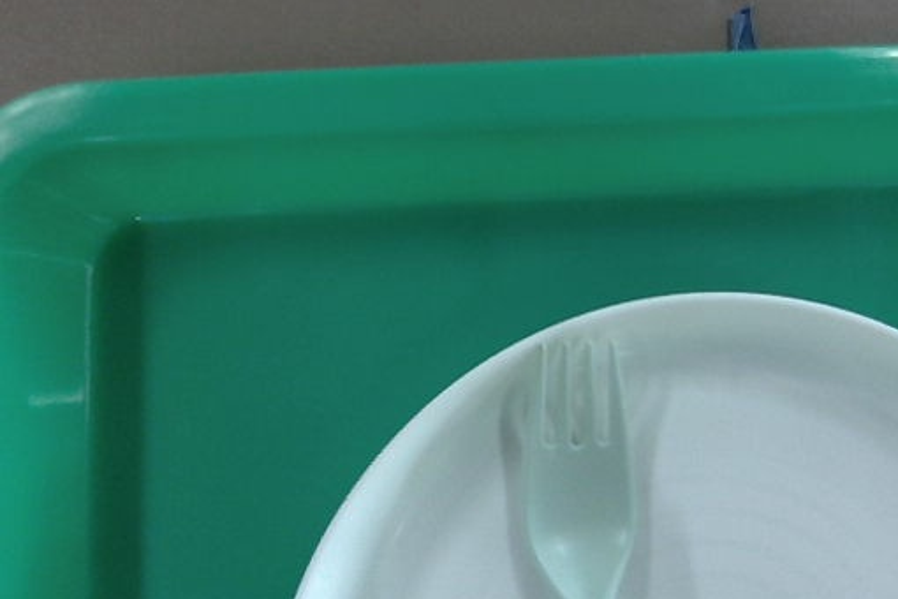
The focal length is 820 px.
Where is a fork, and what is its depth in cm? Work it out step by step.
Pixel: (581, 522)
Edge pixels: (525, 515), (634, 515)
Size in the image = 634 - 525 = 109 px
Real size ~ 2.4 cm
Depth = focal length * real size / size in the image = 820 * 2.4 / 109 = 18.1 cm
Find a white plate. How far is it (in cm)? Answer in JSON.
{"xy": [863, 522], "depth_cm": 18.6}
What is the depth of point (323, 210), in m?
0.196
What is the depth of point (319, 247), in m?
0.196
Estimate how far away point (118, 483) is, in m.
0.185
